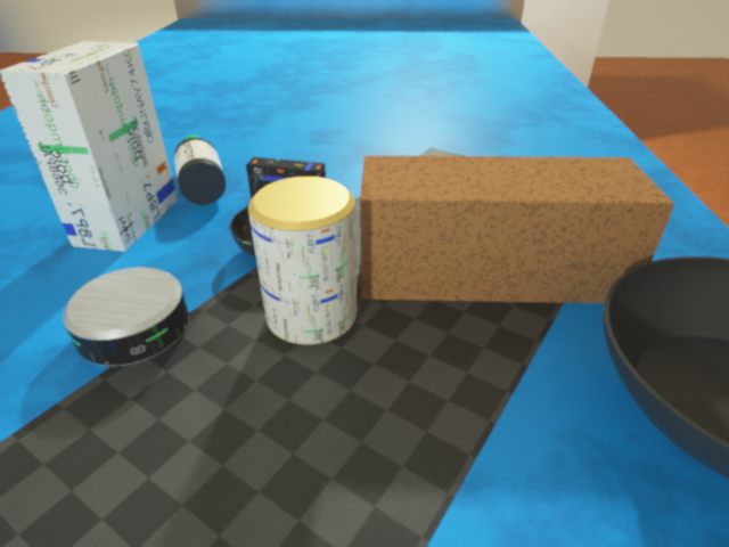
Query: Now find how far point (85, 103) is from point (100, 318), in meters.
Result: 0.19 m
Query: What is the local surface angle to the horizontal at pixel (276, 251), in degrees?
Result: 90 deg
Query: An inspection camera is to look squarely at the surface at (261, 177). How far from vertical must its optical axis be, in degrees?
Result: 90 deg
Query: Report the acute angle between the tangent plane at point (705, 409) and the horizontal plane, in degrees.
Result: 0 deg
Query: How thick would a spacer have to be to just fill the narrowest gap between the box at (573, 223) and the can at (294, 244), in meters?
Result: 0.01 m
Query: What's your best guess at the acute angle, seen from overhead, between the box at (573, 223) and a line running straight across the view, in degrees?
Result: 2 deg
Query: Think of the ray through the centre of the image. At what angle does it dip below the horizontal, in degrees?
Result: 36 deg
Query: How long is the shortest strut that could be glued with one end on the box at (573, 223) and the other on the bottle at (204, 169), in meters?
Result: 0.18 m
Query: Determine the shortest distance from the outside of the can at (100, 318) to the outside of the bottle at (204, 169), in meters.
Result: 0.16 m
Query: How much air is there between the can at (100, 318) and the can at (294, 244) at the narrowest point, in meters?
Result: 0.06 m
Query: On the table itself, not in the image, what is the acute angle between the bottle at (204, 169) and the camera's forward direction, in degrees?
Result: 20 deg
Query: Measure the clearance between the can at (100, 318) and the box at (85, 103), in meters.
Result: 0.08 m
